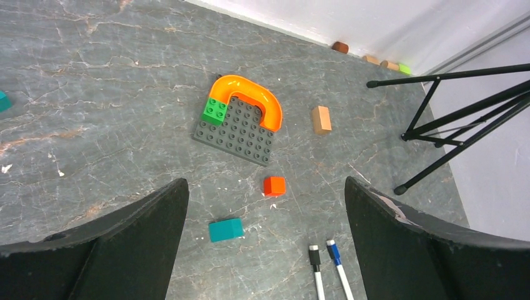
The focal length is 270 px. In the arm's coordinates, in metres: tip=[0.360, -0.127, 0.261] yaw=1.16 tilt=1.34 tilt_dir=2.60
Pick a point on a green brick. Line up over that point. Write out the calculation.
Green brick: pixel (215, 109)
Going straight down, the gripper lands at: (176, 235)
Error right in the picture ~ 0.027 m
Error up in the picture ~ 0.180 m
Picture right, in the arm's axes = (cos(yaw), sin(yaw)) = (cos(1.16), sin(1.16)) = (0.399, 0.917)
Picture up, in the arm's axes = (-sin(yaw), cos(yaw)) = (-0.917, 0.399)
Move = error right * picture right + error up * picture up = 0.027 * (0.399, 0.917) + 0.180 * (-0.917, 0.399) = (-0.154, 0.097) m
New position = tip + move = (0.360, -0.127) + (-0.154, 0.097) = (0.206, -0.030) m
Length of the move = sqrt((-0.154)**2 + 0.097**2) = 0.182 m
Already lined up (within 0.02 m)? 0.182 >= 0.02, so no
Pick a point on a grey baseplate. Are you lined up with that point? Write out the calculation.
Grey baseplate: pixel (242, 139)
Going straight down, the gripper lands at: (176, 235)
Error right in the picture ~ 0.081 m
Error up in the picture ~ 0.151 m
Picture right, in the arm's axes = (cos(yaw), sin(yaw)) = (cos(1.16), sin(1.16)) = (0.399, 0.917)
Picture up, in the arm's axes = (-sin(yaw), cos(yaw)) = (-0.917, 0.399)
Move = error right * picture right + error up * picture up = 0.081 * (0.399, 0.917) + 0.151 * (-0.917, 0.399) = (-0.106, 0.135) m
New position = tip + move = (0.360, -0.127) + (-0.106, 0.135) = (0.254, 0.008) m
Length of the move = sqrt((-0.106)**2 + 0.135**2) = 0.172 m
Lined up (within 0.02 m)? 0.172 >= 0.02, so no
